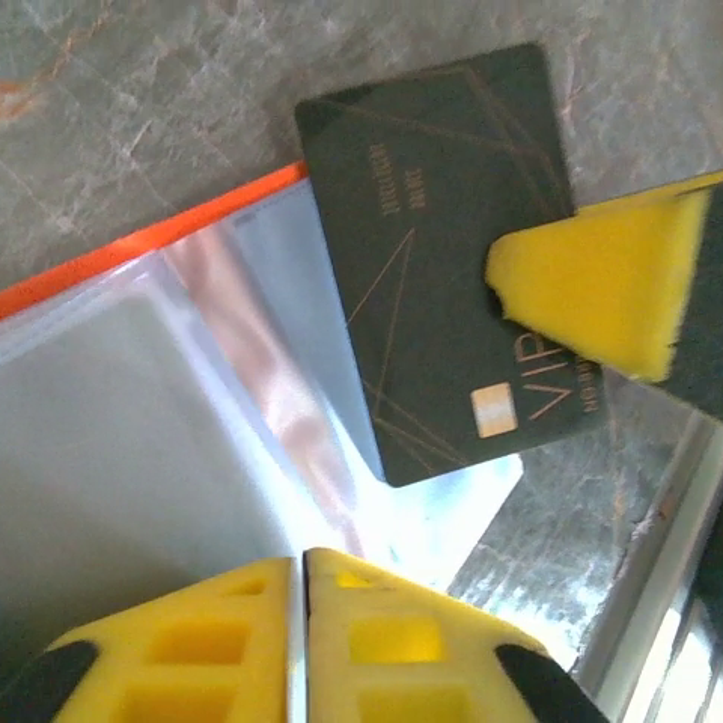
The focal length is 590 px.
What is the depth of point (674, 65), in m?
0.311
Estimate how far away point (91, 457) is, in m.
0.096
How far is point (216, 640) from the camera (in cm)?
7.2
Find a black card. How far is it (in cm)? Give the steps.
Position in the image: (436, 161)
Endpoints: (415, 72), (512, 451)
Apparent size = √((512 - 415)² + (451 - 72)²) = 391 px
Real size ≈ 8.5 cm
Depth = focal length × real size / apparent size = 590 × 8.5 / 391 = 12.8 cm
